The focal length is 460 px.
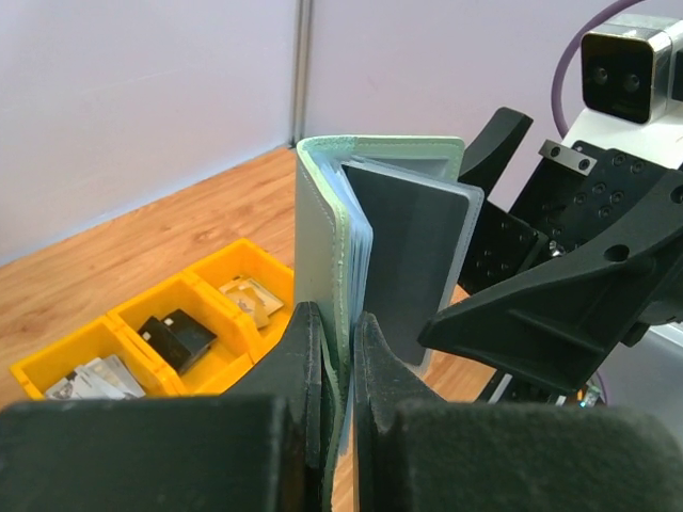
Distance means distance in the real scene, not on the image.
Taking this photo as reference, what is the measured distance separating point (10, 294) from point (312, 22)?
2.611 feet

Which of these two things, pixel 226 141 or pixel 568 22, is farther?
pixel 226 141

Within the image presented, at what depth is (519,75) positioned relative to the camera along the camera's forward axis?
2.656 ft

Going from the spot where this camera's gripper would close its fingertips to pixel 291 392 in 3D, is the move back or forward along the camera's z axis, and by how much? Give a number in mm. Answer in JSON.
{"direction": "back", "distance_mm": 68}

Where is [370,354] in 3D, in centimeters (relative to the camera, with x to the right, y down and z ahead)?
(0.7, 2.2, 10.2)

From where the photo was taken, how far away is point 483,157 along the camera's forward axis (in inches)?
9.57

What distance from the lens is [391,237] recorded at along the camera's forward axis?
0.173 metres

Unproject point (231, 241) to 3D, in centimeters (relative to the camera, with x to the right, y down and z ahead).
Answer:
(-20.5, -2.7, 85.9)

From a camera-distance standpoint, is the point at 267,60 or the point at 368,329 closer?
the point at 368,329

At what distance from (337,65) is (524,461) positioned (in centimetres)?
109.6

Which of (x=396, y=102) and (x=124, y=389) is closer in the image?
(x=124, y=389)

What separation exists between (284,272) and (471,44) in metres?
0.539

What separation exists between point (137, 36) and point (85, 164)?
0.756ft

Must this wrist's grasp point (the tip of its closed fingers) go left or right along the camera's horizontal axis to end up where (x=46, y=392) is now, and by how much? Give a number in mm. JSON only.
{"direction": "left", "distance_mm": 366}

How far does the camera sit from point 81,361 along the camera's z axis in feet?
1.954

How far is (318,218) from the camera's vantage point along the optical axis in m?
0.125

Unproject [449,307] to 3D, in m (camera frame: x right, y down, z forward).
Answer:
(0.040, 0.019, 0.171)

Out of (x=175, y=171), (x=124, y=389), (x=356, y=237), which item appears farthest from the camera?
(x=175, y=171)

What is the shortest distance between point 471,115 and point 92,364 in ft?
2.538

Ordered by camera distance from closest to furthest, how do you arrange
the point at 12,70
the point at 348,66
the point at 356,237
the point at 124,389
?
the point at 356,237
the point at 124,389
the point at 12,70
the point at 348,66

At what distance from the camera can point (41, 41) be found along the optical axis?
25.65 inches

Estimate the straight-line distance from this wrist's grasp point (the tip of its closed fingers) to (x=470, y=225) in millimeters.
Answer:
59

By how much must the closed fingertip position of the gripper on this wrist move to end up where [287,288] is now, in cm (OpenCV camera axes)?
(-8.4, 3.1, 57.0)

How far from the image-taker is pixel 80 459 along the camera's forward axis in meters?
0.031

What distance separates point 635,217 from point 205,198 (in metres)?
0.876

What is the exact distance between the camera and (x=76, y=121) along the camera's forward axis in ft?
2.433

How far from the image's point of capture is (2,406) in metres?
0.569
